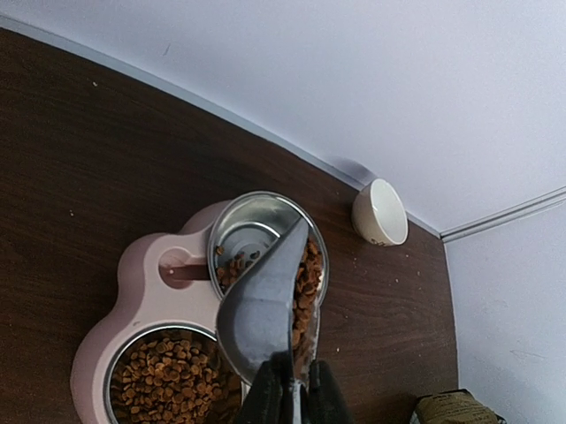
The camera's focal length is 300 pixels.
viewer distance to the spot at pixel <344, 149> - 500 mm
distance from the spot at pixel <94, 324> to the spot at pixel <344, 149> - 447 mm
the spot at pixel <128, 369> camera depth - 199 mm
